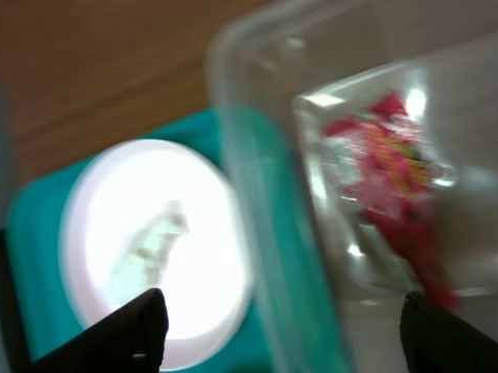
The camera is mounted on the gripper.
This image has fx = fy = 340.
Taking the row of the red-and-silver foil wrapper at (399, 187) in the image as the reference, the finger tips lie below it.
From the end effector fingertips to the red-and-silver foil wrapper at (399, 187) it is 0.16 metres.
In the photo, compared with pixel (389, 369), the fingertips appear higher.
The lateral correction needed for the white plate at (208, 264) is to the left.
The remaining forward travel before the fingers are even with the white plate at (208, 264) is 0.15 metres.
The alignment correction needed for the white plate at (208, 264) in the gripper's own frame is 0.06 metres left and 0.10 metres down.
